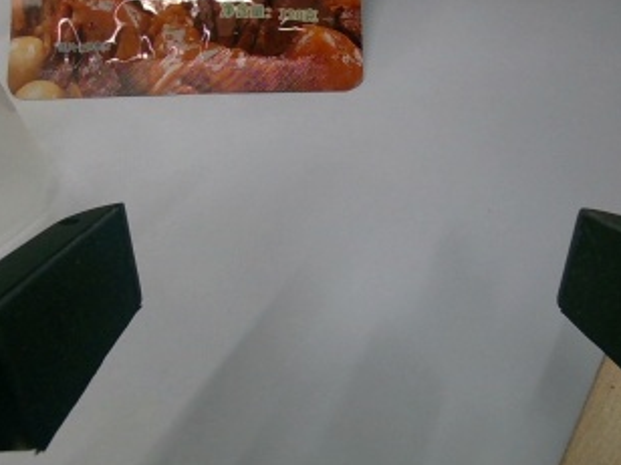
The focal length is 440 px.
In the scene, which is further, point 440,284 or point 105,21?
point 105,21

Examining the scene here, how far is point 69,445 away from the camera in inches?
4.76

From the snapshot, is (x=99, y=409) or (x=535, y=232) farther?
(x=535, y=232)

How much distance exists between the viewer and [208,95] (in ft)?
0.65

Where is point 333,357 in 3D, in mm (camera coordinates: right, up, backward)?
(7, -37, -130)

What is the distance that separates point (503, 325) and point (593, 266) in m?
0.05

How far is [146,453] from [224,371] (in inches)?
1.15

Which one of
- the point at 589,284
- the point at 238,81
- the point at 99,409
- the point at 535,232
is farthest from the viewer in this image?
the point at 238,81

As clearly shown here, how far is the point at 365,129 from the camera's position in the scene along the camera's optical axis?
181 millimetres

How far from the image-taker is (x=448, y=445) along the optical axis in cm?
11.6

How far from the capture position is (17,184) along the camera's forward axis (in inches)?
5.88

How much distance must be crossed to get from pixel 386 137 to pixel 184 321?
0.10 metres

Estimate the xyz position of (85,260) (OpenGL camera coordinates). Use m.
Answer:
(-0.038, -0.005, -0.074)

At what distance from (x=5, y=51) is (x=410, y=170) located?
213mm

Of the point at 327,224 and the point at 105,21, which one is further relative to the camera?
the point at 105,21

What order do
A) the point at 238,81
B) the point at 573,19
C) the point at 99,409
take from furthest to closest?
the point at 573,19 → the point at 238,81 → the point at 99,409

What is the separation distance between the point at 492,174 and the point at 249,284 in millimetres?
100

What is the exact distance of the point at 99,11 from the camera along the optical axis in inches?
8.04

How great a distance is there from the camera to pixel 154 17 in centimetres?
20.3

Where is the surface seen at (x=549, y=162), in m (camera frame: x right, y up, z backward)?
(0.093, 0.027, -0.167)

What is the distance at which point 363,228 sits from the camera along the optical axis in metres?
0.15

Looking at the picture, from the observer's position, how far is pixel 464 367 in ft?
0.42

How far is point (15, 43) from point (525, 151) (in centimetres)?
23.5
